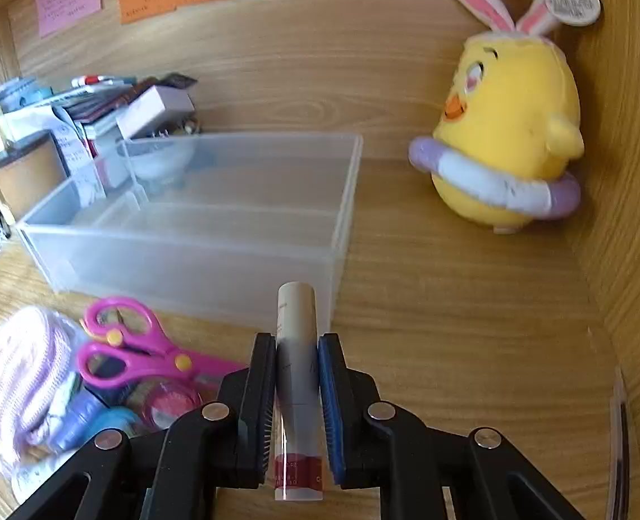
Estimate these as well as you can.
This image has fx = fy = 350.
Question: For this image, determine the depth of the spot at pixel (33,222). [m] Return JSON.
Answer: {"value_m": 0.214}

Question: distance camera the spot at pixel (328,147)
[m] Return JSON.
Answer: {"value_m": 0.289}

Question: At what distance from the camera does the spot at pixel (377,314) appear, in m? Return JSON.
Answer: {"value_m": 0.229}

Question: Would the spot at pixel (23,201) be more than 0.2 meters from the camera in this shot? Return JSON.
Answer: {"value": true}

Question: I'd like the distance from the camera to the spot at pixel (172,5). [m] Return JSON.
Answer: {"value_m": 0.312}

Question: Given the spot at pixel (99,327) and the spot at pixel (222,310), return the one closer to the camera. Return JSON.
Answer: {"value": "spot at pixel (99,327)"}

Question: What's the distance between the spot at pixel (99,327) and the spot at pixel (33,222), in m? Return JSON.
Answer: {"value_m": 0.133}

